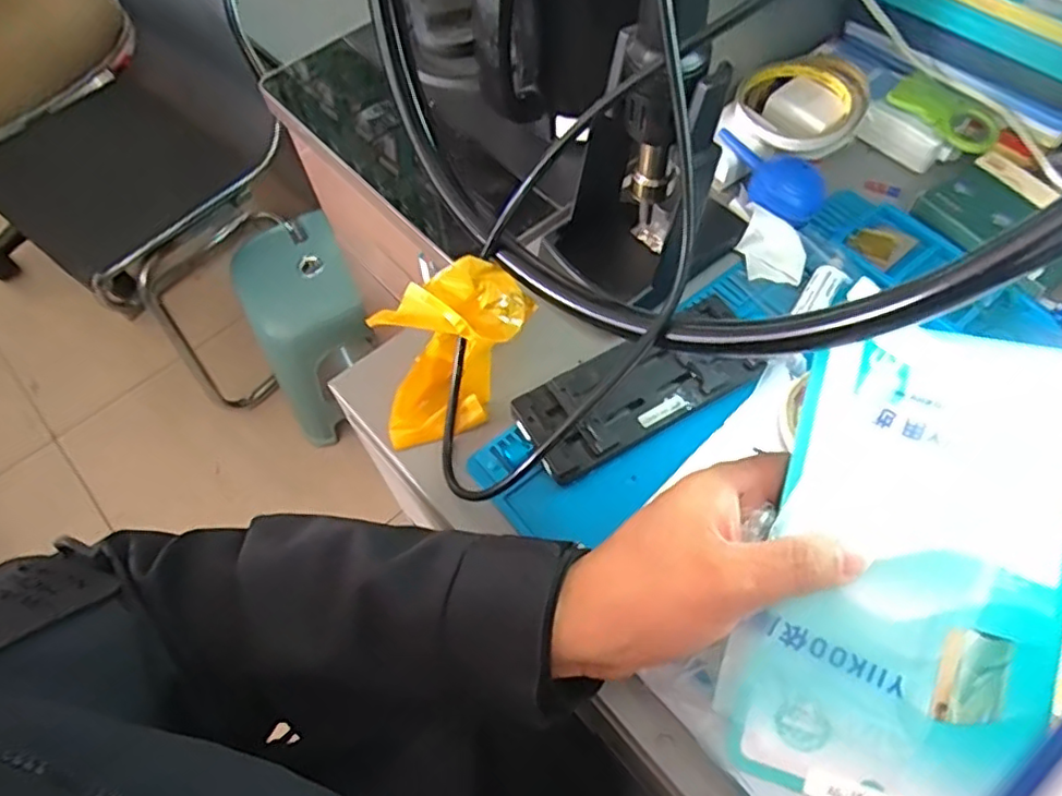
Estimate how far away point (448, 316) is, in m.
0.361
